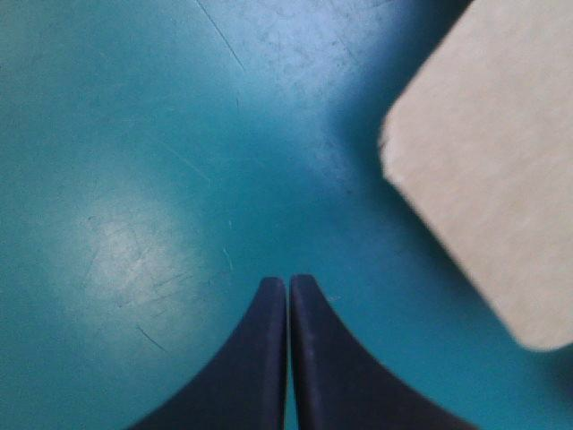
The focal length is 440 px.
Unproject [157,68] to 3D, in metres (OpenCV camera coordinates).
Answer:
(-0.053, -0.053, 0.188)

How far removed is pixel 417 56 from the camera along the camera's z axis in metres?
0.187

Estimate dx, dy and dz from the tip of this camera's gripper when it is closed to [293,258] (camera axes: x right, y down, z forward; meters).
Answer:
(0.003, -0.001, 0.084)

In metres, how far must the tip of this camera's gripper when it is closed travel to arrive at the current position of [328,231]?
0.084

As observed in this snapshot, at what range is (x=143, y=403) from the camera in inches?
8.56

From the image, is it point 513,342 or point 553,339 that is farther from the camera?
point 513,342

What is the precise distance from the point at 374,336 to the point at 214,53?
0.148m

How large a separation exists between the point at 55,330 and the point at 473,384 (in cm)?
20.0

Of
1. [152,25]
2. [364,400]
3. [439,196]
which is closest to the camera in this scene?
[364,400]

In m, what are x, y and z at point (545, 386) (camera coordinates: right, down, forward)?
(0.126, 0.093, 0.214)

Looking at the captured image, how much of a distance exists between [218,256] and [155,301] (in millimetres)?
37

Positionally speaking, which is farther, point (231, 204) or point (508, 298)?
point (231, 204)

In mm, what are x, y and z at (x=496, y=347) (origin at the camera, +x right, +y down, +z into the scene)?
(100, 73, 211)

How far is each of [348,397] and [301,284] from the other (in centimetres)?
4.5

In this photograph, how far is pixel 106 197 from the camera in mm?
199

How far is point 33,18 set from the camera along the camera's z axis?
18.5 cm

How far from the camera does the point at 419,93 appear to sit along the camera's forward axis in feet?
0.451

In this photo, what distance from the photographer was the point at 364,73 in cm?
18.8

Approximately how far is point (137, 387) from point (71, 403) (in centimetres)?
3.4

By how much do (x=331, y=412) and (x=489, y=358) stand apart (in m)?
0.183

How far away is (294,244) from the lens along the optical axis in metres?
0.202

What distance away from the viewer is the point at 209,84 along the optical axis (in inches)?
7.46

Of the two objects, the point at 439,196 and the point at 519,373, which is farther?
the point at 519,373

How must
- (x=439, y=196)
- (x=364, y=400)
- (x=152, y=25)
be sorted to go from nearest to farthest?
1. (x=364, y=400)
2. (x=439, y=196)
3. (x=152, y=25)

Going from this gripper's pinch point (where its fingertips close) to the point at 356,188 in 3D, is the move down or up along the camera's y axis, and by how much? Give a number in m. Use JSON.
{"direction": "up", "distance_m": 0.033}

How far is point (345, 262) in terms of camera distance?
204mm

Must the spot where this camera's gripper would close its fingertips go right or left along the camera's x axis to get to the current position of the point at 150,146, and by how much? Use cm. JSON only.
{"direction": "left", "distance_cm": 5.9}
